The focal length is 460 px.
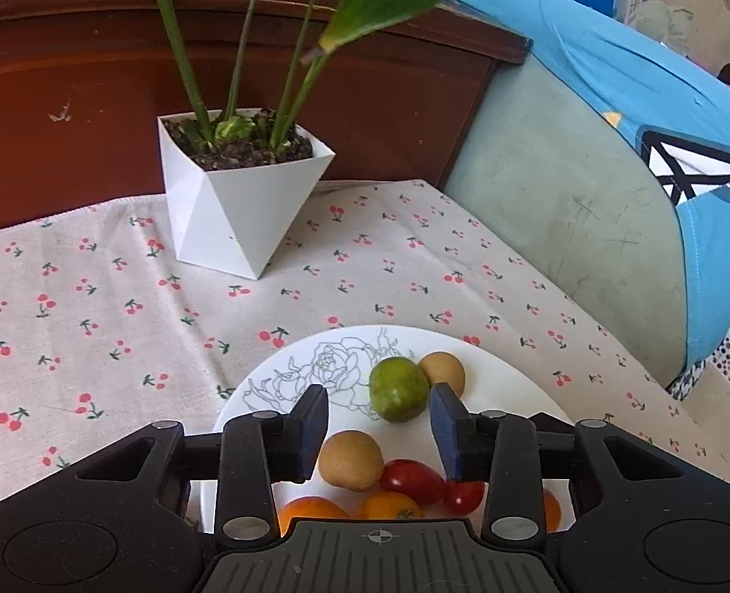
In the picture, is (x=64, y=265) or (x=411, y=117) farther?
(x=411, y=117)

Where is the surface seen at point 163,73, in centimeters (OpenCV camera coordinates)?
(-12.7, -13.7, 24.1)

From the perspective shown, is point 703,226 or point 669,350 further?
point 669,350

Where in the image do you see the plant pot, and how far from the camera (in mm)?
(239,204), 236 mm

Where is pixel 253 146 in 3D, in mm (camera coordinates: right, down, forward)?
(-64, -85, 244)

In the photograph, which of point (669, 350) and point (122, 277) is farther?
point (669, 350)

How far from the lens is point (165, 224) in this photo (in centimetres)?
29.9

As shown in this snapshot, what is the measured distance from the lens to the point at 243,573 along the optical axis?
5.1 centimetres

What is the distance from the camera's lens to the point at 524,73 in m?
0.39

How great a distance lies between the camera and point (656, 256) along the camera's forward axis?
328mm

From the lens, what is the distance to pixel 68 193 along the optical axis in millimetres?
258

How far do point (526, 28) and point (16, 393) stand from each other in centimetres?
49.8

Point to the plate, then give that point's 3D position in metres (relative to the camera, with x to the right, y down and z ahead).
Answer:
[510,381], at (0.085, 0.051, 0.257)

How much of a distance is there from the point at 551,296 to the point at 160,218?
12.20 inches

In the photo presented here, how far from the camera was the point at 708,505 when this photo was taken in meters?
0.05

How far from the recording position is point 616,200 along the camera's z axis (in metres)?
0.35

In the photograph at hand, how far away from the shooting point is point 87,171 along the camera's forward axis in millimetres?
257

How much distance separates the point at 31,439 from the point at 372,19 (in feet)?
0.70

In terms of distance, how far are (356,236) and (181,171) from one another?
15.6 cm
